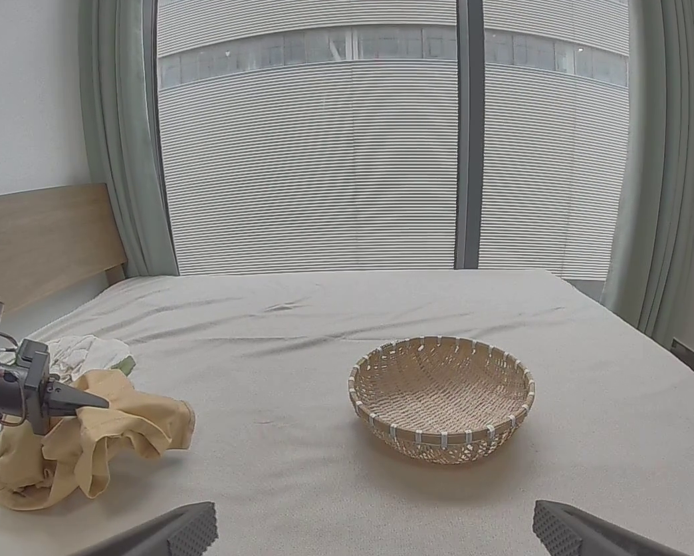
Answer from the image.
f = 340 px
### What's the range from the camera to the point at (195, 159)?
Roughly 152.4 centimetres.

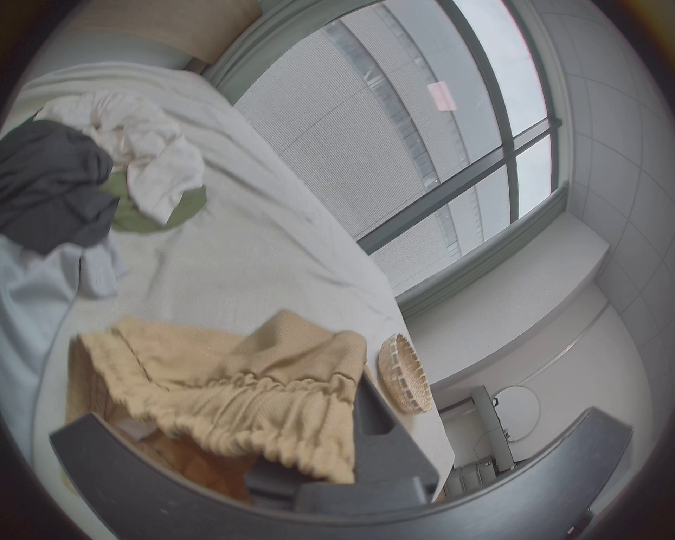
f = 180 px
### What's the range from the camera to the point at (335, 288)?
Roughly 54.8 centimetres.

